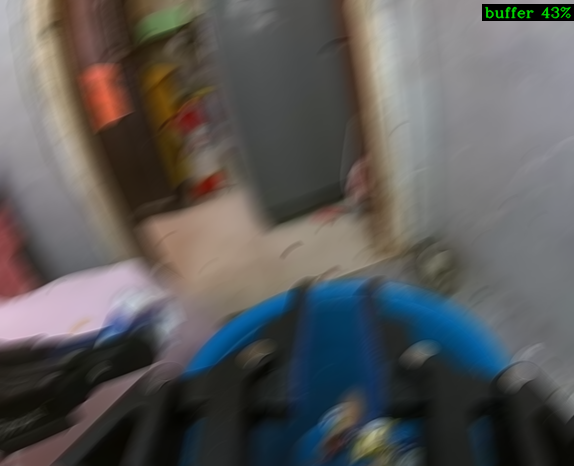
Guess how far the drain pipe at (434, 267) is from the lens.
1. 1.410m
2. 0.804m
2
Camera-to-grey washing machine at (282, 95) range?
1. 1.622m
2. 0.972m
2
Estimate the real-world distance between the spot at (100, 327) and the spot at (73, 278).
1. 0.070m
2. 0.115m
2
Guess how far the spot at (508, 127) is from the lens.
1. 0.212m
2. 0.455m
2
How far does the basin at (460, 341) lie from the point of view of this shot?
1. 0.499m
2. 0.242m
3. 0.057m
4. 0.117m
2
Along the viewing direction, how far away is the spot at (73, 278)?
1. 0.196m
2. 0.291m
2
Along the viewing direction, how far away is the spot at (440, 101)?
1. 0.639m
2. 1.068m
1
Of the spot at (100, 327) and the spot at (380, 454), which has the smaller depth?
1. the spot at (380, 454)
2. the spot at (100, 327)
2
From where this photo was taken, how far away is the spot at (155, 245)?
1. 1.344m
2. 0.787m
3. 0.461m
1
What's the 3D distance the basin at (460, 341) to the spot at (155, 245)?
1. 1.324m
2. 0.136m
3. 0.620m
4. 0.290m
1
